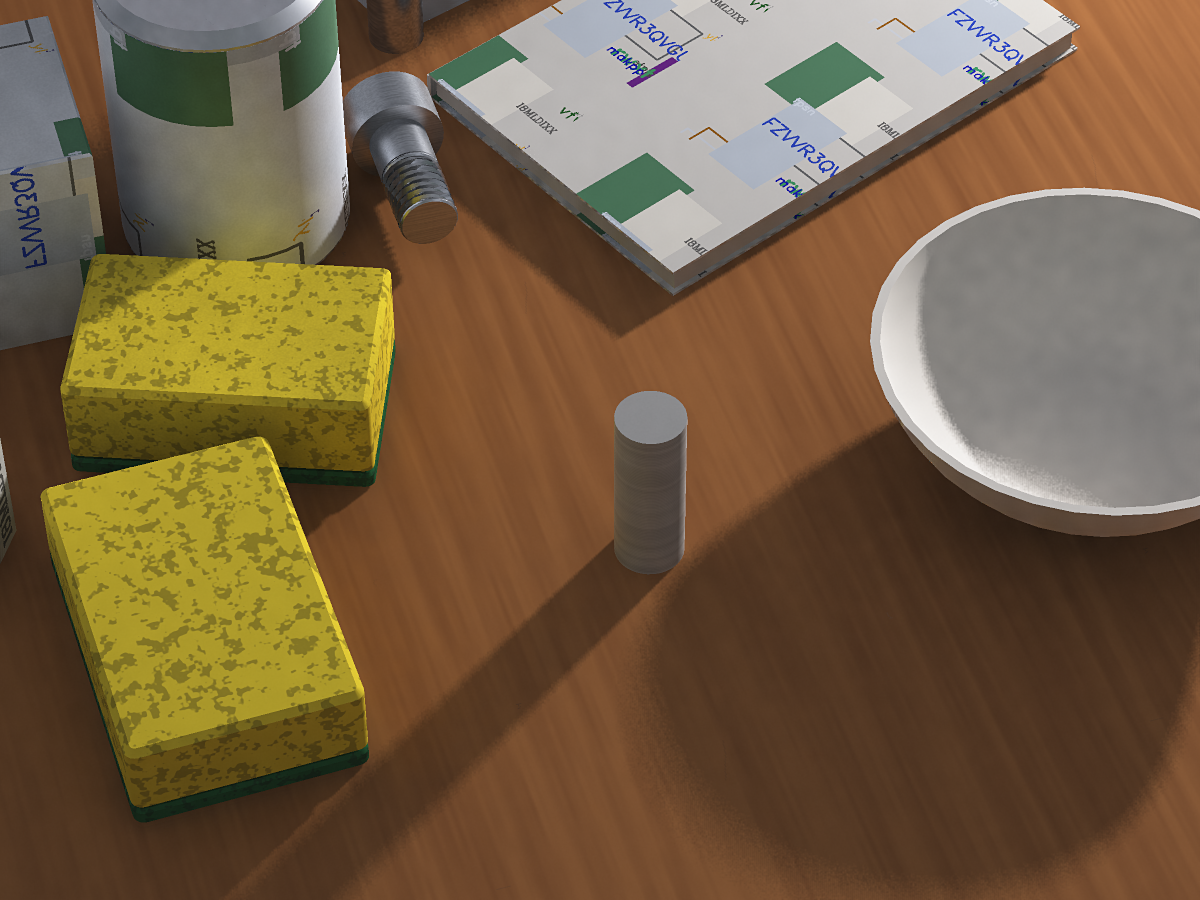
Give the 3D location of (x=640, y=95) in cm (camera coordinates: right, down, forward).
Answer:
(1.3, -11.8, 124.3)

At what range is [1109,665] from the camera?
1089 mm

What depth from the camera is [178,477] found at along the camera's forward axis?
1.097 m

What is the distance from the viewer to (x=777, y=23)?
1267mm

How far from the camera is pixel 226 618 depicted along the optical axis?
1060 millimetres

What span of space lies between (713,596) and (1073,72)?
0.266 meters

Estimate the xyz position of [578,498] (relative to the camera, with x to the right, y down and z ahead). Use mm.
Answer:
(-7, 15, 1134)

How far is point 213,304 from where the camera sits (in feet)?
3.738

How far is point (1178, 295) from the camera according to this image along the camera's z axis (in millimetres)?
1164

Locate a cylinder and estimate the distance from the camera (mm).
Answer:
[650, 481], 1083 mm

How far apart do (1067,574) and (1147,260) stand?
11.5 cm

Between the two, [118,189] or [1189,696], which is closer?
[1189,696]

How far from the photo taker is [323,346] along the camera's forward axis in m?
1.127

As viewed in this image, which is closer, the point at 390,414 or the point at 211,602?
the point at 211,602

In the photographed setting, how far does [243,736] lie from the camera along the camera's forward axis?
103.7cm

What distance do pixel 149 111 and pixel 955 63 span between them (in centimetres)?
28.2

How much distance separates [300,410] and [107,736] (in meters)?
0.116

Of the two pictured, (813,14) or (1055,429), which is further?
(813,14)
